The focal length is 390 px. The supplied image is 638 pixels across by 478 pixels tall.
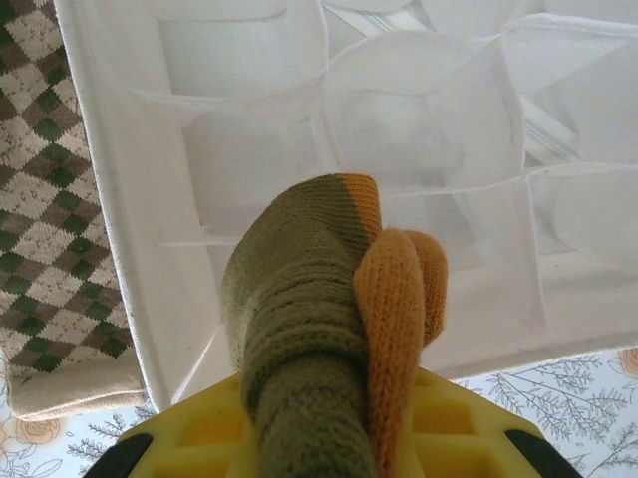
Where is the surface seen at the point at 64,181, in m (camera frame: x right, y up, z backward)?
(-0.151, 0.033, -0.226)

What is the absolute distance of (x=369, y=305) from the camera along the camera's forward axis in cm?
6.9

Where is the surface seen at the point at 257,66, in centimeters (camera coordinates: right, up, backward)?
(-3.9, 10.5, -23.5)

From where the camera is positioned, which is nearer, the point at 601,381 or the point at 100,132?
the point at 100,132

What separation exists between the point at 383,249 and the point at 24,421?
0.291 meters

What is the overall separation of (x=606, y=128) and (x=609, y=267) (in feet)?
0.223

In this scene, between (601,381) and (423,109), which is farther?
(601,381)

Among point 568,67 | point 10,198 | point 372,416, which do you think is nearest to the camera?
point 372,416

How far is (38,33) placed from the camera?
0.711ft

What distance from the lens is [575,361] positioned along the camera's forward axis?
0.923 feet

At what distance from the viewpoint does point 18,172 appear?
0.219m

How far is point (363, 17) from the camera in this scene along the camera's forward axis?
0.786ft

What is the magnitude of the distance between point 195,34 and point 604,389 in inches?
14.68

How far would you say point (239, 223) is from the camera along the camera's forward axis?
0.242 metres

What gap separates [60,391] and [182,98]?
0.618 ft

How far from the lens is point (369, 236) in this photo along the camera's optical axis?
93 millimetres

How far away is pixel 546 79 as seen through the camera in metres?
0.176

